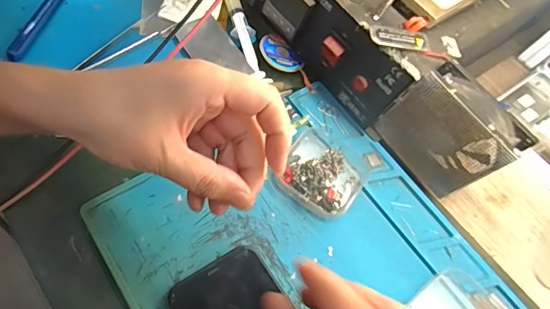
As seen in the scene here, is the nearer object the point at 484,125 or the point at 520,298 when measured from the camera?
the point at 484,125

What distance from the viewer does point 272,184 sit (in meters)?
0.364

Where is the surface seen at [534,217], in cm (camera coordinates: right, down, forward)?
(20.8, 5.2, 42.5)

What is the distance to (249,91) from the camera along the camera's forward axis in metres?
0.241

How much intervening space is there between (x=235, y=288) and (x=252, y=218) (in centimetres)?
6.0

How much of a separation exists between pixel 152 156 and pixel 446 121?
22.7 cm

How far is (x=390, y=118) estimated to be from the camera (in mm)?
389

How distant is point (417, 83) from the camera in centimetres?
35.6

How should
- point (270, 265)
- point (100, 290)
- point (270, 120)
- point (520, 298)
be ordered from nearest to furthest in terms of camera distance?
point (270, 120) → point (100, 290) → point (270, 265) → point (520, 298)

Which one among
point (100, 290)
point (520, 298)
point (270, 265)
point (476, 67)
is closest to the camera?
point (100, 290)

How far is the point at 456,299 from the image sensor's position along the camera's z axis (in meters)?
0.361

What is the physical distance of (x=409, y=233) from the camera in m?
0.382

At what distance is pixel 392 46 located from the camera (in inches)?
13.68

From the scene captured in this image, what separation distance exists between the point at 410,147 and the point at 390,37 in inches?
3.66

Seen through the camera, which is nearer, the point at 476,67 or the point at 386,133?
the point at 386,133

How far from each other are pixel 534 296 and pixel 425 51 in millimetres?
206

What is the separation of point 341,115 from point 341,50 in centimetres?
6.5

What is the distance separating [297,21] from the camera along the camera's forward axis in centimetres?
39.5

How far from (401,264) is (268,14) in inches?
9.44

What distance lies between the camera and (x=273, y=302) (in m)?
0.223

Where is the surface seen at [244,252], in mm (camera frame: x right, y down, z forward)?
(-24, 71, 322)

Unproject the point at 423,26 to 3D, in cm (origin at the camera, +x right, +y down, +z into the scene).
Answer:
(10.6, -9.6, 35.8)

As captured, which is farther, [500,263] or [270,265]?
[500,263]
